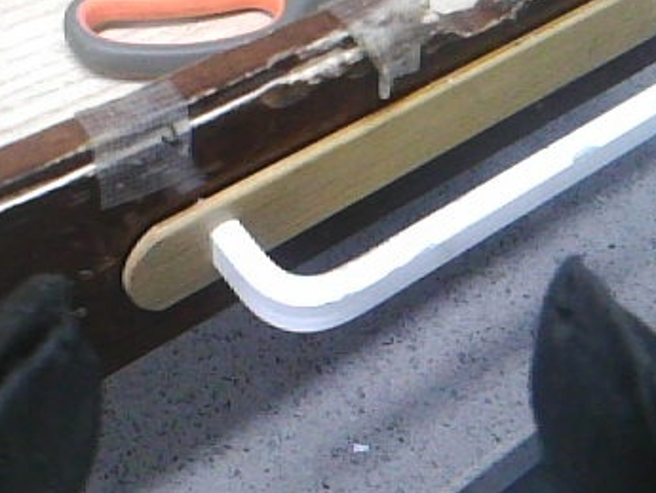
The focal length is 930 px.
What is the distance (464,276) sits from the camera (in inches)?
14.87

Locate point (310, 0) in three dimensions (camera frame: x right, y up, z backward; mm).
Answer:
(-5, 77, -286)

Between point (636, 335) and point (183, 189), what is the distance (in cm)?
11.4

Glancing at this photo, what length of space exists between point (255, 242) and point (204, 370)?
5.91 inches

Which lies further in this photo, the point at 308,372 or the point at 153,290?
the point at 308,372

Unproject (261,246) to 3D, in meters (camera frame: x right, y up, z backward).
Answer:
(-0.015, 0.000, -0.216)

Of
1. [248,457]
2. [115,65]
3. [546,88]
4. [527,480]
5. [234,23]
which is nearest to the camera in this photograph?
[546,88]

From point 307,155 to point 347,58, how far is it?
0.079ft

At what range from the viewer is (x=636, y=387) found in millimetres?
93

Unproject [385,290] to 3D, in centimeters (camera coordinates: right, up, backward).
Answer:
(1.2, -0.9, -20.3)

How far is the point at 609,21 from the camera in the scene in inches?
9.60

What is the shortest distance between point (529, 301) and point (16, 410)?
11.70 inches

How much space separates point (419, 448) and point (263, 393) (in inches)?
2.31

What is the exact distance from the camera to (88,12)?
10.99 inches

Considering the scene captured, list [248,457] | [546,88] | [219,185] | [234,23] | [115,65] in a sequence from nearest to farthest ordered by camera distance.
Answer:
[219,185] → [546,88] → [115,65] → [234,23] → [248,457]

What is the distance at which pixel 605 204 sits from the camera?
399 millimetres

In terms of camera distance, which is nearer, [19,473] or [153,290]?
[19,473]

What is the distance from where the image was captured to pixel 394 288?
8.10 inches

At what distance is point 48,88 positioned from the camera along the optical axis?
0.902 ft

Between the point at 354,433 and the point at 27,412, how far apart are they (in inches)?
9.84

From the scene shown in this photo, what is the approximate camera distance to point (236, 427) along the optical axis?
1.115 ft

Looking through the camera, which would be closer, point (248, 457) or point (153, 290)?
point (153, 290)

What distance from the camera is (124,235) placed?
191 millimetres
